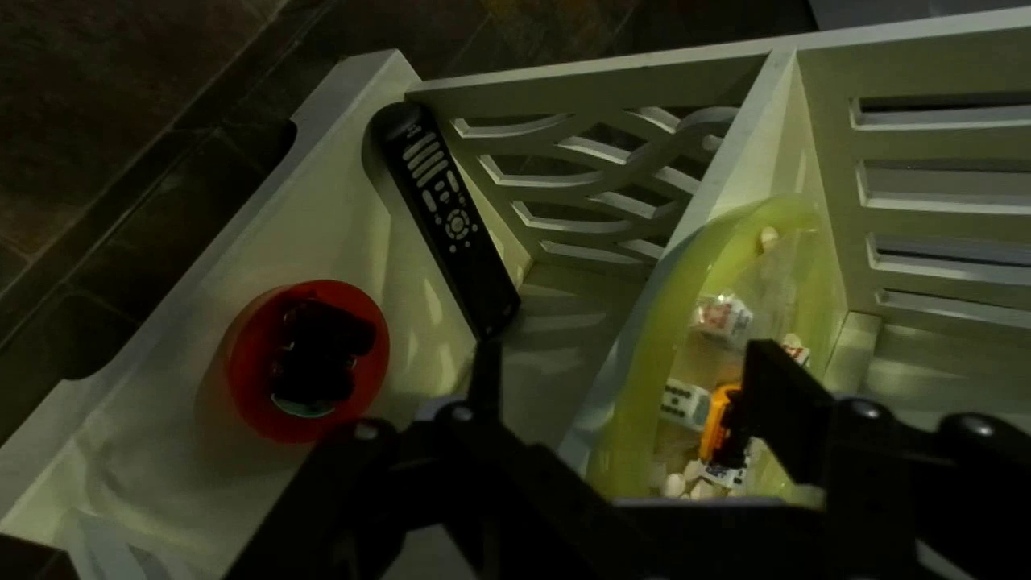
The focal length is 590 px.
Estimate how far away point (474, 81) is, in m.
0.423
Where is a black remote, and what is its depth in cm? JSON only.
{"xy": [451, 217], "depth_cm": 49.5}
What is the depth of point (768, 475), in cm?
27.9
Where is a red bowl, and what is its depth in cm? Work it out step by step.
Location: (258, 379)
Endpoints: (230, 398), (383, 317)
Size in pixels = √((383 - 230)² + (398 - 317)²) = 173 px
True size ≈ 11.4 cm
Depth = focal length × true size / size in pixels = 590 × 11.4 / 173 = 38.9 cm
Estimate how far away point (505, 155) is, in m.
0.472
